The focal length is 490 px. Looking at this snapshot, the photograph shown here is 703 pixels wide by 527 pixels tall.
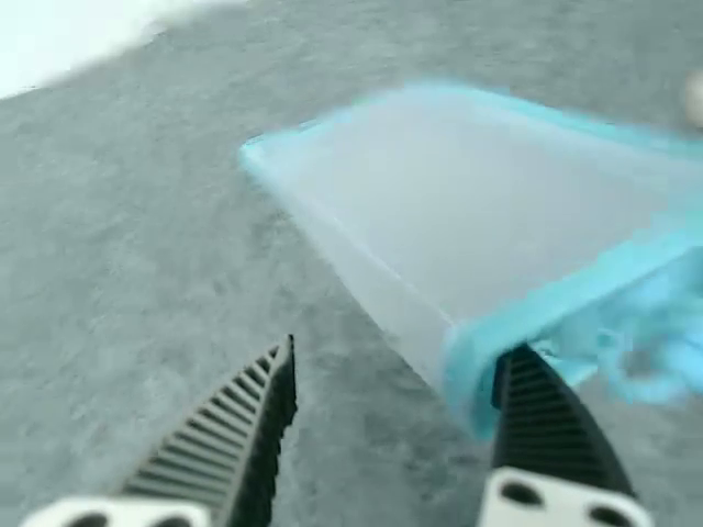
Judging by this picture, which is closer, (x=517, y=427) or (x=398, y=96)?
(x=517, y=427)

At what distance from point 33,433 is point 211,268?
0.108 meters

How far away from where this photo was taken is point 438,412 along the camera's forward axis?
198 mm

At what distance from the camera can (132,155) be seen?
0.948 ft

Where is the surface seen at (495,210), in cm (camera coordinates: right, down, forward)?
(5.5, -2.1, 18.7)

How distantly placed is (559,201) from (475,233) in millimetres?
35

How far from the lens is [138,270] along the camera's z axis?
253 millimetres

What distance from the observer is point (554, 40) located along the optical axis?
26.8 centimetres

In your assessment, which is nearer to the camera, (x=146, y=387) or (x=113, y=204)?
(x=146, y=387)

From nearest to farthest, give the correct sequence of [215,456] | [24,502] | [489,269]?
[215,456], [489,269], [24,502]

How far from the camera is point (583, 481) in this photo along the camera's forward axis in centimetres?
7.5

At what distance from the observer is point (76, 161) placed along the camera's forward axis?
0.295 m

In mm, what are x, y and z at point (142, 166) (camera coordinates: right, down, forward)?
(-119, -57, 284)

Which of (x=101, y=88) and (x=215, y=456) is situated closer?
(x=215, y=456)

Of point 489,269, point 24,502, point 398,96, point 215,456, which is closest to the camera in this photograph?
point 215,456

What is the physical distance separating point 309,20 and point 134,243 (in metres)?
0.176

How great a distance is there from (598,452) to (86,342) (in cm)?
23.2

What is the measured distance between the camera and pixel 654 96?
0.241 metres

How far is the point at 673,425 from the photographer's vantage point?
0.182 metres

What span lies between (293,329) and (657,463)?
15.0 centimetres

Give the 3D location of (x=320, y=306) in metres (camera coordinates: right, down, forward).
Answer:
(-0.014, 0.019, 0.227)

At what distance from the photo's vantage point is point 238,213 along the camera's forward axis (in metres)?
0.258

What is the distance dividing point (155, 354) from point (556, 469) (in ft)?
0.644
